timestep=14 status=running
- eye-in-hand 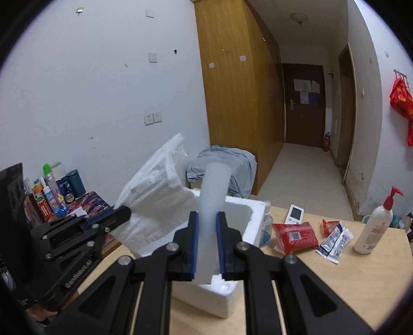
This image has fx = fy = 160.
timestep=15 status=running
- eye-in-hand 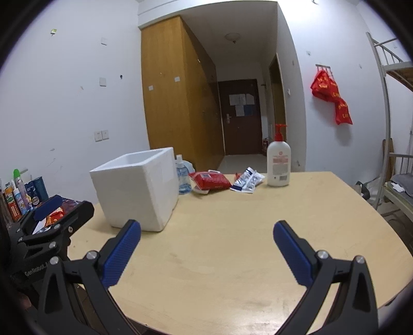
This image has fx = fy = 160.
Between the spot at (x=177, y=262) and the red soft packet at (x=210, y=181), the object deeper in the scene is the red soft packet at (x=210, y=181).
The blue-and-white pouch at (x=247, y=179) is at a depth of 52.4 centimeters.
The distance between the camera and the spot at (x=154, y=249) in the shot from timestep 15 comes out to 28.1 centimeters.
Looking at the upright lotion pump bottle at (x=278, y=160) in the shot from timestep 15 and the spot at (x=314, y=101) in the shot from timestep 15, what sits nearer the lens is the upright lotion pump bottle at (x=278, y=160) in the shot from timestep 15.
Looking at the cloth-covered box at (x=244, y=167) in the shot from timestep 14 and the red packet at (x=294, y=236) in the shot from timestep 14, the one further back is the cloth-covered box.
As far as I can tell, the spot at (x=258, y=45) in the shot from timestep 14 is 129.2 centimeters from the camera.
